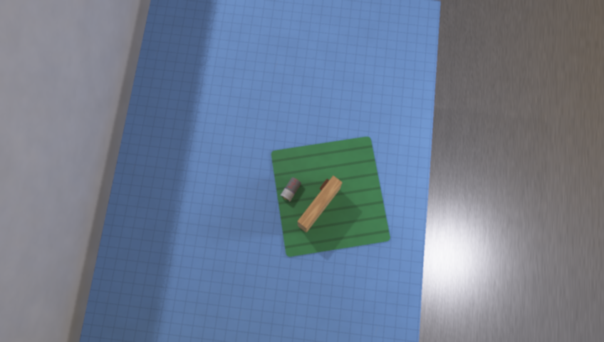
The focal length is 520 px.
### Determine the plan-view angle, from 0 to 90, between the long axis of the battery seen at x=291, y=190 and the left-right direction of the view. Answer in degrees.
58°

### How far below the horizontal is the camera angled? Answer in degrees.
77°

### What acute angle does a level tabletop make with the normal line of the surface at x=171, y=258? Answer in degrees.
90°

